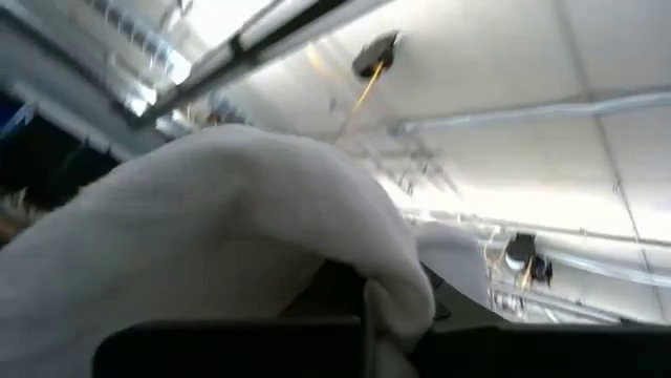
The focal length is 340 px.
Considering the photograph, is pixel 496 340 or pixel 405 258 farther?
pixel 405 258

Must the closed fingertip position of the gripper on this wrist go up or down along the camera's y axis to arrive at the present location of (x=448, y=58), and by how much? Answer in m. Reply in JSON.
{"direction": "up", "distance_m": 0.715}

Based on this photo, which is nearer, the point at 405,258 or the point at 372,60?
the point at 405,258

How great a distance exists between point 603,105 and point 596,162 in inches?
16.94

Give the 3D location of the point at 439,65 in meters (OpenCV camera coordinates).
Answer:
(0.560, -0.680, 1.838)

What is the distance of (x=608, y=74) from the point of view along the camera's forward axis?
148.0 centimetres

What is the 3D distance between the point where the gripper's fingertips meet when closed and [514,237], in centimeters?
319.9

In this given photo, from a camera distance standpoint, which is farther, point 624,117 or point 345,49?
point 345,49

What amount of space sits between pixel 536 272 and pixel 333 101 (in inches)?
89.28

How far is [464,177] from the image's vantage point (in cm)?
258.0

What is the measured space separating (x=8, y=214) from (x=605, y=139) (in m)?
3.525

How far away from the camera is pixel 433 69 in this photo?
1.883m

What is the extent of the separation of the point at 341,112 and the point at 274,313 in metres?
2.595

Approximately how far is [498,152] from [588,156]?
479 millimetres

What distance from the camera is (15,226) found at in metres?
2.018

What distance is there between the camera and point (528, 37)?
1.498 m

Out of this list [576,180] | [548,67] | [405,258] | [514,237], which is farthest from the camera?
[514,237]

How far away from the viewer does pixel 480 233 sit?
3.012 meters

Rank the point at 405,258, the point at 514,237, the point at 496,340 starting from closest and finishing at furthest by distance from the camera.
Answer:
the point at 496,340 → the point at 405,258 → the point at 514,237

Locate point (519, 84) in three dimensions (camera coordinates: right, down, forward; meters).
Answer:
(0.930, -0.541, 1.714)

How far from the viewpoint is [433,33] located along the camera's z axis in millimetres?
1696

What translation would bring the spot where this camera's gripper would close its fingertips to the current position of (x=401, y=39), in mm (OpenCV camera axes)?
(336, -833, 1710)

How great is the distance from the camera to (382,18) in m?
1.766

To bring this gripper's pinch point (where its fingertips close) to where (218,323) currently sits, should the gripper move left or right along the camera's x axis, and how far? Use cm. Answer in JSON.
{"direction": "left", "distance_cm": 2.3}

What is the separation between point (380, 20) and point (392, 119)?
75.2 centimetres

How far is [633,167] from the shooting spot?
1807 mm

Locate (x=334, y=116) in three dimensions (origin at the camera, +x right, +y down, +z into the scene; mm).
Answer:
(-14, -587, 2668)
